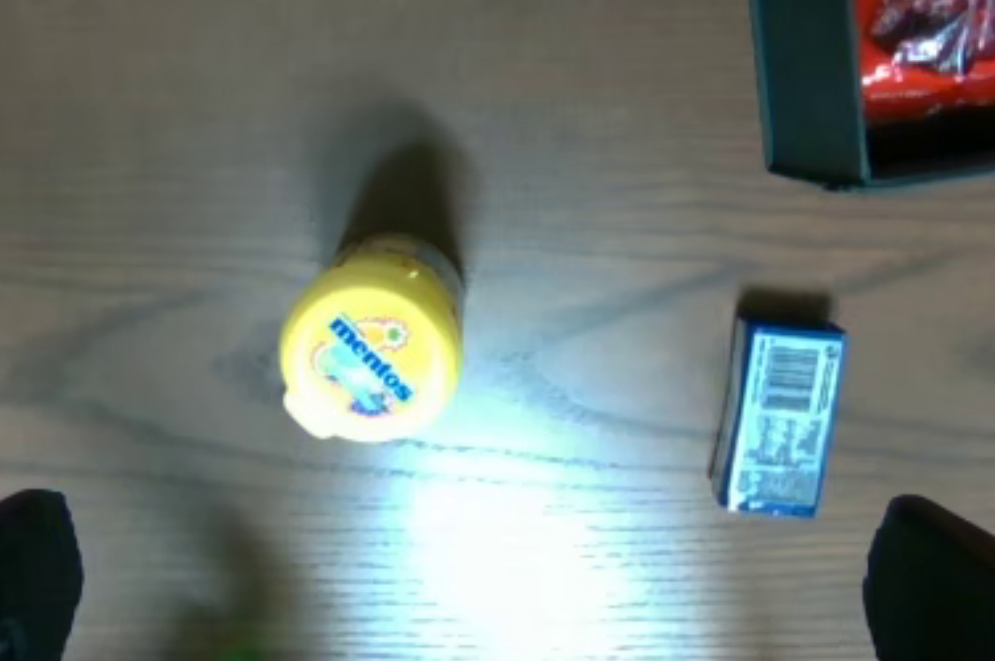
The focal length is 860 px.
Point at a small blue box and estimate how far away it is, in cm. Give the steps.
Location: (789, 358)
Endpoints: (762, 512), (791, 327)
Apparent span = √((791 - 762)² + (512 - 327)²) = 187 px
True span ≈ 7.6 cm
Depth = focal length × true span / apparent span = 860 × 7.6 / 187 = 35.0 cm
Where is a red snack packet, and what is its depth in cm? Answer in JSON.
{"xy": [983, 22], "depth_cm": 28.0}
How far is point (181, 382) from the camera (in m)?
0.358
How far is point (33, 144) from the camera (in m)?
0.344
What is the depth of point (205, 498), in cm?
36.6
